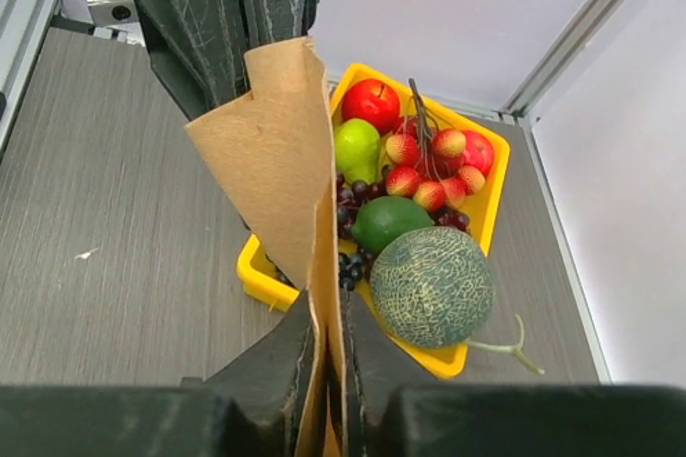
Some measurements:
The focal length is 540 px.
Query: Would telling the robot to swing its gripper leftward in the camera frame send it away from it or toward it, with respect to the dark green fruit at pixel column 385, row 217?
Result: away from it
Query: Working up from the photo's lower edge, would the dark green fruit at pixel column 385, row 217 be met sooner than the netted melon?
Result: no
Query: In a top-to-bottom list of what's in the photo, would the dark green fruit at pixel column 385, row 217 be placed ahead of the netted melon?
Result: yes
